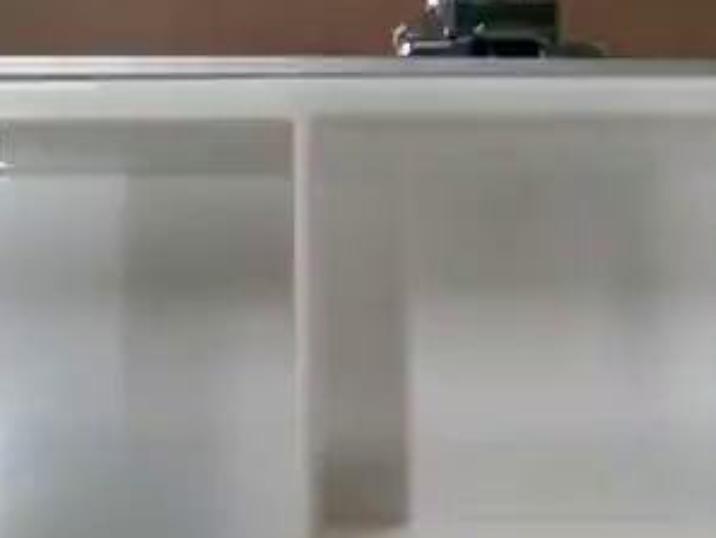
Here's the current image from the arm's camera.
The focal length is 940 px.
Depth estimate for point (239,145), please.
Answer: 5.9 inches.
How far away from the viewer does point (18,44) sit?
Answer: 10.5 inches.
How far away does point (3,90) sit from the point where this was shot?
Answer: 5.5 inches.
